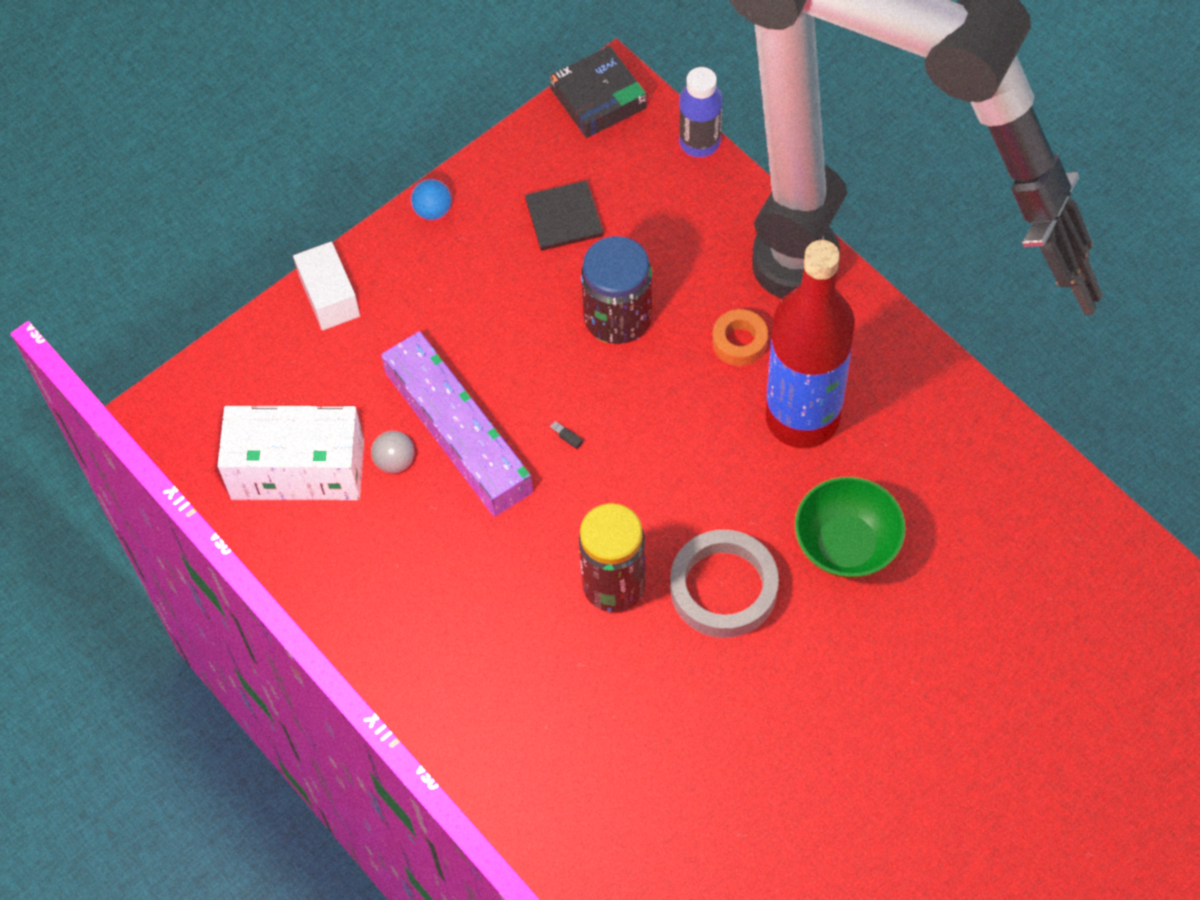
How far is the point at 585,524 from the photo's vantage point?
2.00 metres

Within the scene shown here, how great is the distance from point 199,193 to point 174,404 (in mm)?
919

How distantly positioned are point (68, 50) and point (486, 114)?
2.074 ft

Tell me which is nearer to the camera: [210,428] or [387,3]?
[210,428]

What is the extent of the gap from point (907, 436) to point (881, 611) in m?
0.19

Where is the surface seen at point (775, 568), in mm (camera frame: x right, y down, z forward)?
(169, 114, 2089)

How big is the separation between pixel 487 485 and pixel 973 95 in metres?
0.60

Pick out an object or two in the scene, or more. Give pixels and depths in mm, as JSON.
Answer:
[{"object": "bottle", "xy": [700, 114], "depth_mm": 2273}]

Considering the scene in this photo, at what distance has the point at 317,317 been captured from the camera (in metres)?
2.25

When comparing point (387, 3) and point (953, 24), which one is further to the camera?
point (387, 3)

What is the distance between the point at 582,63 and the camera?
7.769 ft

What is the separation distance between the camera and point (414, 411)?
220.5 centimetres

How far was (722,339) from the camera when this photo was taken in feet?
7.26

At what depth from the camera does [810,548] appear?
210.9 cm

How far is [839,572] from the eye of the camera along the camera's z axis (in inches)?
81.47

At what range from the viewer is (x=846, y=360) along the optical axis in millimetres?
2051

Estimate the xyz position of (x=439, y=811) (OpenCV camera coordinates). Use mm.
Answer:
(-134, 303, 1816)
